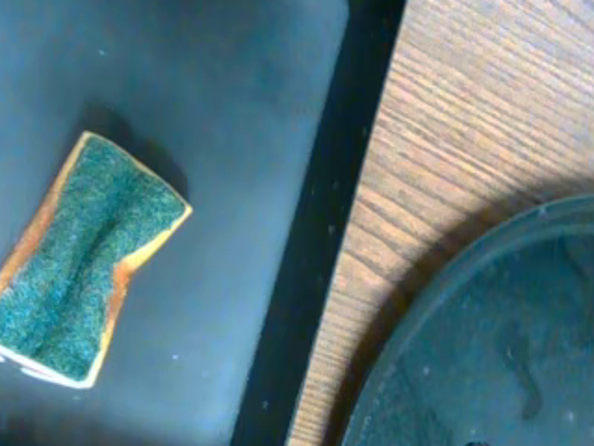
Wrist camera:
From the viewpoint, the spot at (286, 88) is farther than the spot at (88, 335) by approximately 0.076m.
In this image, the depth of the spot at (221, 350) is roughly 0.276m.
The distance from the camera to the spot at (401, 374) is 0.311m.
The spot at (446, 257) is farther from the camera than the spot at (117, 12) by 0.067m.
